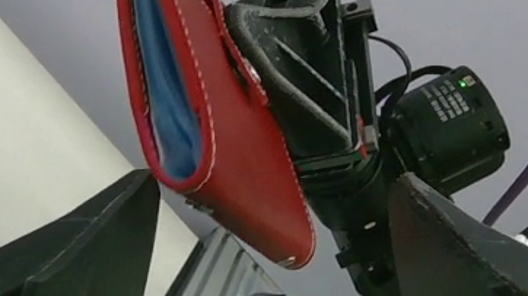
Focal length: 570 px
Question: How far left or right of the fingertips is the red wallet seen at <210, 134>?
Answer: 1.2 cm left.

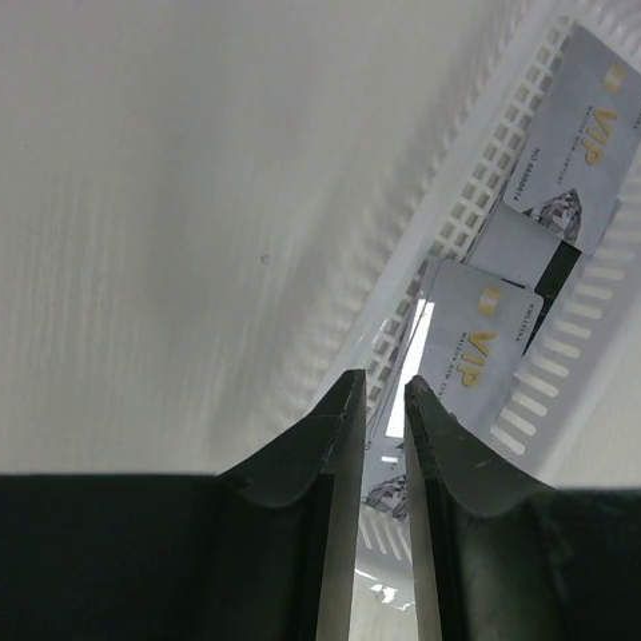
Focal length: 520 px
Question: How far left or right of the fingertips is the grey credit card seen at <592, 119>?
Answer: 9.4 cm right.

